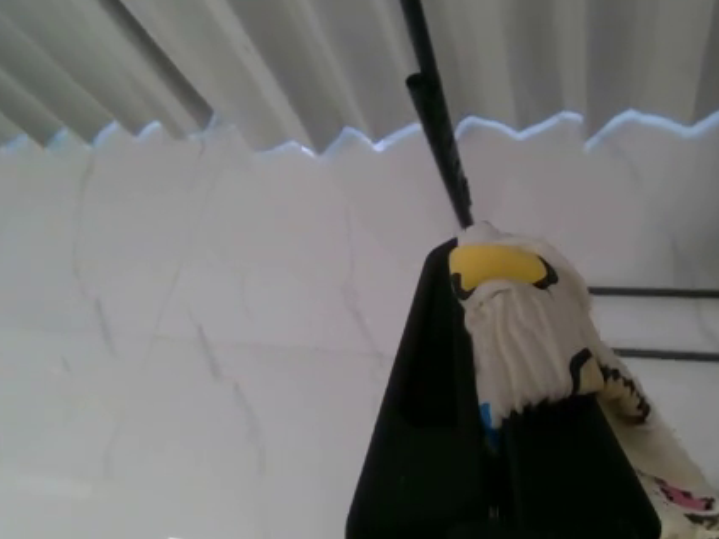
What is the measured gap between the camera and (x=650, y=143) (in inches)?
51.06

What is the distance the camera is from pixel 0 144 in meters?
2.062

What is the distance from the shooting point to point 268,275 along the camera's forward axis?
151.0 centimetres

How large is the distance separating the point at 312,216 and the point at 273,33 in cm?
47.0

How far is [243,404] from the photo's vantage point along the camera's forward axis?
54.00 inches

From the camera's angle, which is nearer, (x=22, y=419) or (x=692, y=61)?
(x=692, y=61)

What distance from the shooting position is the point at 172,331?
5.003ft

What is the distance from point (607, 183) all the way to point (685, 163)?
187 millimetres

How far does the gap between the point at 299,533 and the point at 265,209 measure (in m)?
0.849

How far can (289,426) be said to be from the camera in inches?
51.65

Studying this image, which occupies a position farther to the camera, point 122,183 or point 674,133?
point 122,183

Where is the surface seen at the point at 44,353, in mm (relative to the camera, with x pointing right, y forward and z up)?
(-863, 1622, -232)

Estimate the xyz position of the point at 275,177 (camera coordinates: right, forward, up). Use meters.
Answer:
(-0.238, 1.634, 0.267)

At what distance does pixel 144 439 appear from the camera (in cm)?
140.9

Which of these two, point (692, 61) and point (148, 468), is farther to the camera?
point (148, 468)

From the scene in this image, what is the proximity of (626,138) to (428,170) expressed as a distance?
512mm

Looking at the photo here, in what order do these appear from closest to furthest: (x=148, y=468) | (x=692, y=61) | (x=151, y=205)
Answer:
(x=692, y=61), (x=148, y=468), (x=151, y=205)

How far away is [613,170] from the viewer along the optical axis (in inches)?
51.33

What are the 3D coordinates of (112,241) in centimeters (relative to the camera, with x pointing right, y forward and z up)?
(-72.5, 172.3, 8.3)

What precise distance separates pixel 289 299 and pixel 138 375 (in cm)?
43.9

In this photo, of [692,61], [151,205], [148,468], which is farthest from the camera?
[151,205]

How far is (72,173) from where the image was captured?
6.216ft

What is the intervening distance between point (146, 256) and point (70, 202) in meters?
0.393
